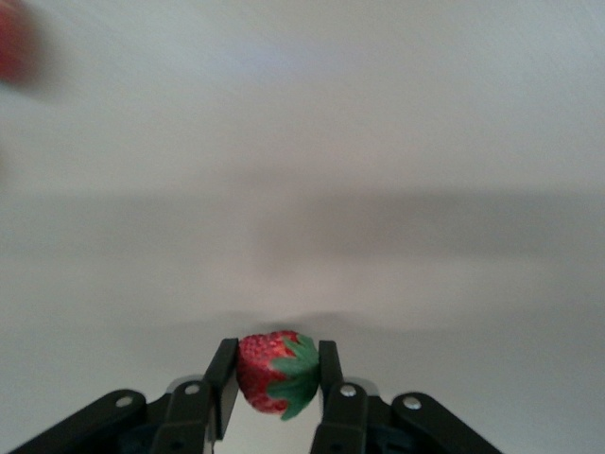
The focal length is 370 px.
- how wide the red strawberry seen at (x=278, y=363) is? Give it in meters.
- Approximately 0.031 m.
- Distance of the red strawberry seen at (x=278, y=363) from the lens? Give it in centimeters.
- Estimated at 12.9 cm.
